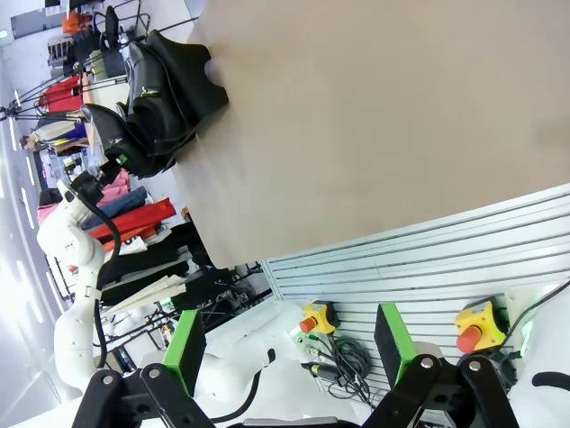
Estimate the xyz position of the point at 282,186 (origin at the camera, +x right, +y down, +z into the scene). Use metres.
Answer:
(-0.005, -0.055, 0.648)

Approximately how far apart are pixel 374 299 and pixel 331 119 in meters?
0.464

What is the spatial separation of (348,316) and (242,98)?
0.618 meters

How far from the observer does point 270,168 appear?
66.0 cm

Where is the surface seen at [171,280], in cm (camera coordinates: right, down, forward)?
(-75.6, 44.1, 206.1)

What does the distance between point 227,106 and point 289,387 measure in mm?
999

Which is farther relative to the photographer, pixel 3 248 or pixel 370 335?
pixel 3 248

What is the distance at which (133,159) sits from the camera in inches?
31.92

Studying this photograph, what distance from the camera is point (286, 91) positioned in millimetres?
542

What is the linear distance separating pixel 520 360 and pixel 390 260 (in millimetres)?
355

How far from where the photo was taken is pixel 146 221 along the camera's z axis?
6.648 ft

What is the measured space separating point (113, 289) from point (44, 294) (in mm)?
3561

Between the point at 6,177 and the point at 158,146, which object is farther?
the point at 6,177

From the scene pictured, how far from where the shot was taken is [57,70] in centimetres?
416.0

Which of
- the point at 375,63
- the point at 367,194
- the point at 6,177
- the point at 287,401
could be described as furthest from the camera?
the point at 6,177

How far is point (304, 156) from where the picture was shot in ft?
1.863

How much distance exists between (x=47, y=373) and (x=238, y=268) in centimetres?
303.6

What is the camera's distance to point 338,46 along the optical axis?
16.77 inches

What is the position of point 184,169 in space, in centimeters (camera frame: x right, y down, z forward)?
(-32.9, -14.5, 102.8)

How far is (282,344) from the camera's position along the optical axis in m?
0.929

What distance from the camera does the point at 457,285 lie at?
0.556 meters

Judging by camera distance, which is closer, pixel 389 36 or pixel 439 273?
pixel 389 36

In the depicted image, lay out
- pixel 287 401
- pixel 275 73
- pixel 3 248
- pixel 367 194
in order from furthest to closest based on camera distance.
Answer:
pixel 3 248
pixel 287 401
pixel 275 73
pixel 367 194
